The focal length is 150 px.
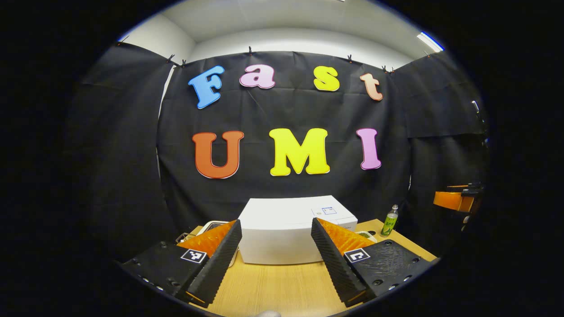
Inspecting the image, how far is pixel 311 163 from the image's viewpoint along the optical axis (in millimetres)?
782

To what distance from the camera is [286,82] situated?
776 mm

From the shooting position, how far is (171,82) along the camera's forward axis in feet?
2.160

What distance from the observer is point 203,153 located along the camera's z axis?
702 mm

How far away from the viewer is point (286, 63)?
0.774 meters

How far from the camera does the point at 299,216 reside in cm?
43.2

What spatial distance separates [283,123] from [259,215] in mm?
553

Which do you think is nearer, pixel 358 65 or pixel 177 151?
pixel 177 151

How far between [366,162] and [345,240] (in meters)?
0.834

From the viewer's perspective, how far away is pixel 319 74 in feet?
2.597

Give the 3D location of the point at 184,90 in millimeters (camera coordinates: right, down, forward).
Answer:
(-640, -514, 682)

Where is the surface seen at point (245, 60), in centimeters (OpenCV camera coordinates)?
(-24.8, -76.0, 74.1)

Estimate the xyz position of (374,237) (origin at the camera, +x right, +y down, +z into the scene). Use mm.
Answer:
(454, 437, 490)

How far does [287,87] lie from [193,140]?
2.170 feet

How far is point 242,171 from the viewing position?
737 millimetres

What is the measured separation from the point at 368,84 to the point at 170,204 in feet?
5.326

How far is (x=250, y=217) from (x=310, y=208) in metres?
0.218

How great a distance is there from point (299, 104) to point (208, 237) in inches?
32.77

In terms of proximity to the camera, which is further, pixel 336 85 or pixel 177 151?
pixel 336 85

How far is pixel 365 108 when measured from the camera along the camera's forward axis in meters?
0.801
